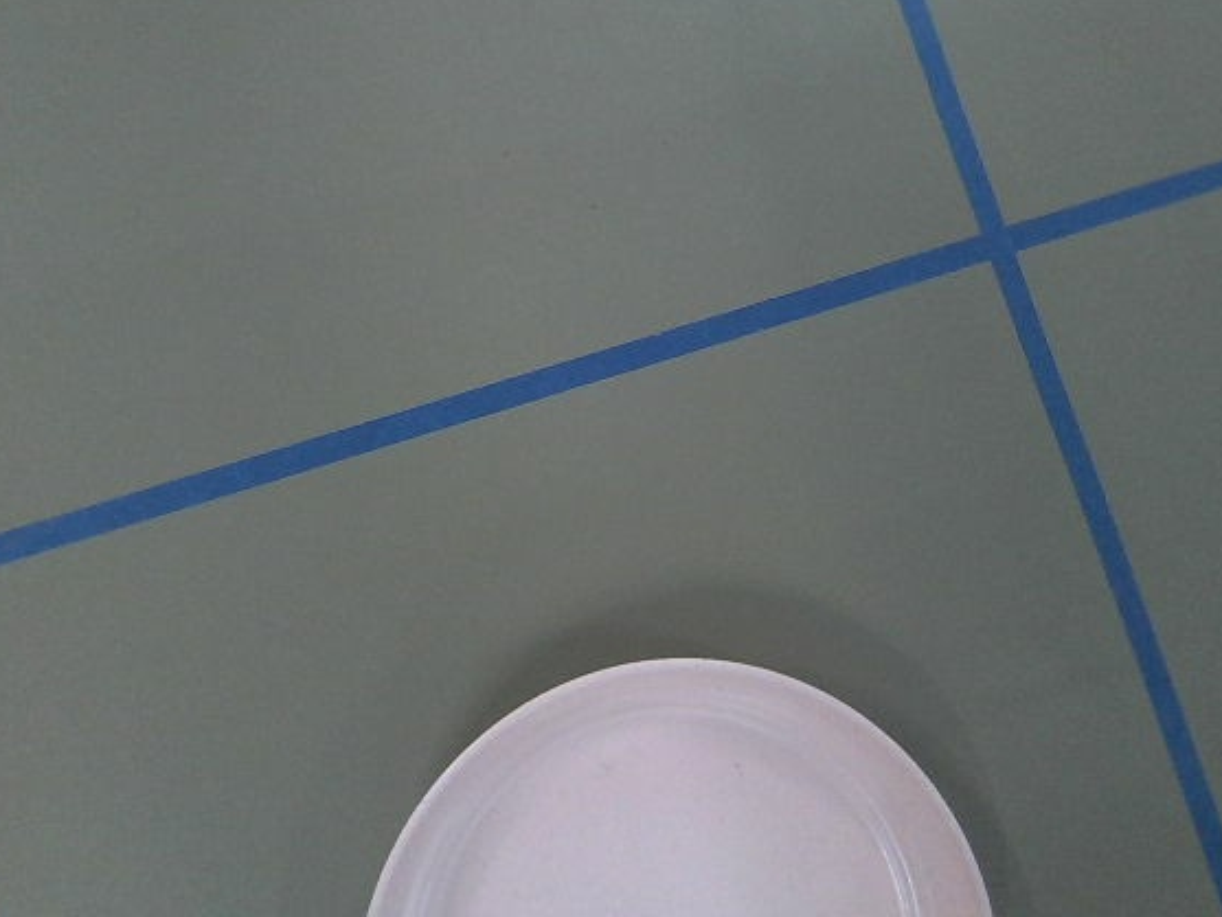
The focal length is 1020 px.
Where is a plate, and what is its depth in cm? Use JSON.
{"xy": [689, 786], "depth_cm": 34.0}
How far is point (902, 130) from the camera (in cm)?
37.8
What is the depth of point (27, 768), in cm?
32.6
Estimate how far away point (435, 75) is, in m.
0.363
